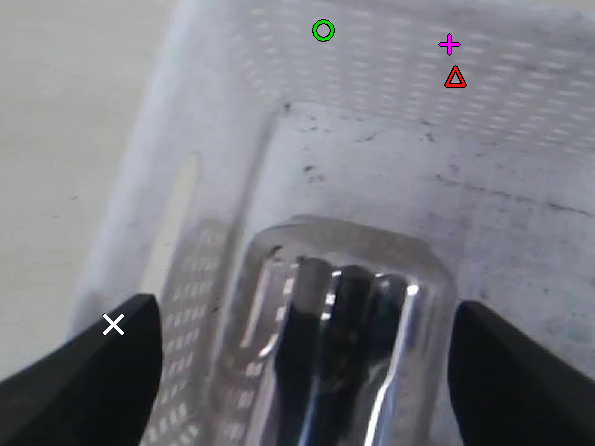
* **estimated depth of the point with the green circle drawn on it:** 15.4 cm
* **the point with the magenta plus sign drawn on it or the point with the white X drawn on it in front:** The point with the white X drawn on it
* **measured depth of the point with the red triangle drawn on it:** 15.9 cm
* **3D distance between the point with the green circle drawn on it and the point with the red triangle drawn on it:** 4.1 cm
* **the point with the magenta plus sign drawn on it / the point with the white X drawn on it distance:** 10.6 cm
